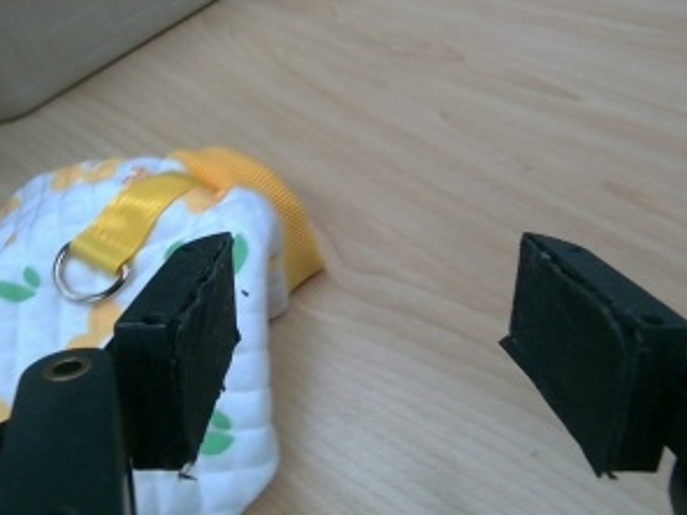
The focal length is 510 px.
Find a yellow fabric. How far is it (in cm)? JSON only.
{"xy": [107, 242], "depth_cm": 16.6}
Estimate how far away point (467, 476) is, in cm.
16.4
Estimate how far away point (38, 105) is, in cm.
31.8
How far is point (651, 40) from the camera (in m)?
0.29
